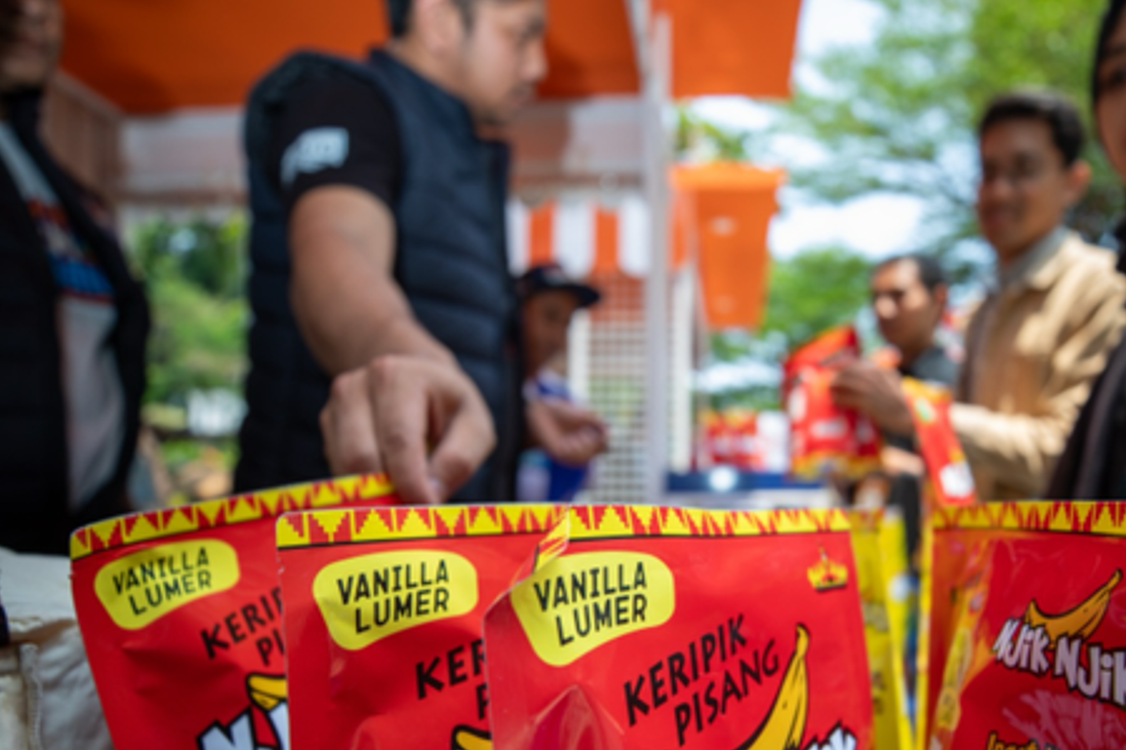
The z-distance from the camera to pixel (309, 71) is 123.9 centimetres.
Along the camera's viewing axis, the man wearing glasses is 197.9 centimetres out.
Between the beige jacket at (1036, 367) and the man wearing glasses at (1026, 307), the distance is 16.2 centimetres.
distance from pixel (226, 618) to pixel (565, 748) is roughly 26.3 centimetres
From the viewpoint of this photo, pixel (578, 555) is 61.0 centimetres away.
